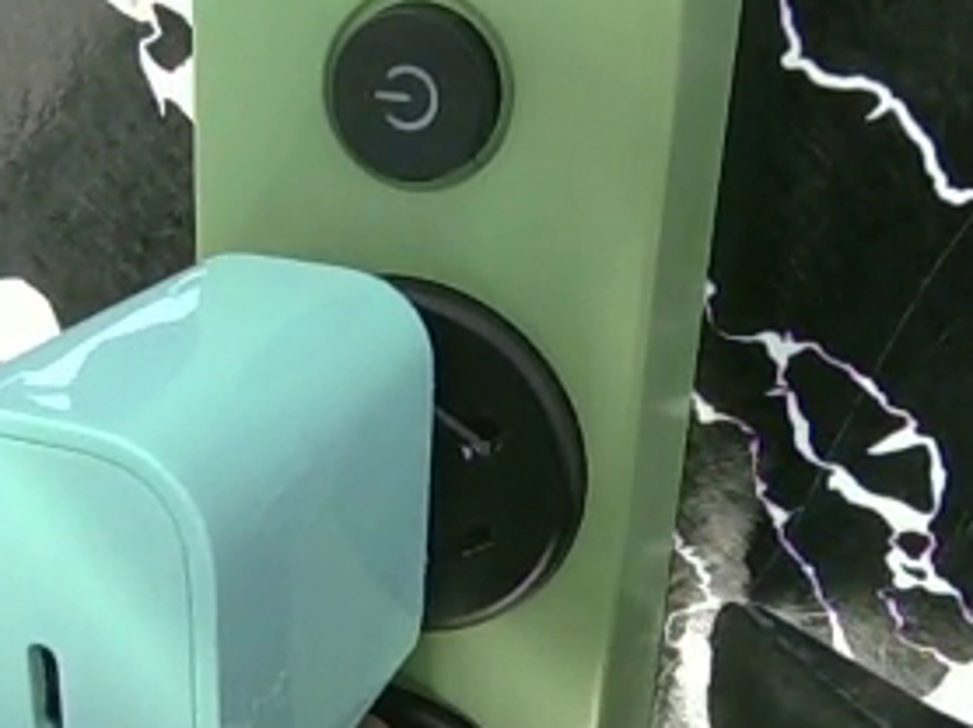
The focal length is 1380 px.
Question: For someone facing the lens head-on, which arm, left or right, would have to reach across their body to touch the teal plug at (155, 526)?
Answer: Left.

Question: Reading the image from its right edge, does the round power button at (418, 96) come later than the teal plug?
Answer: No.

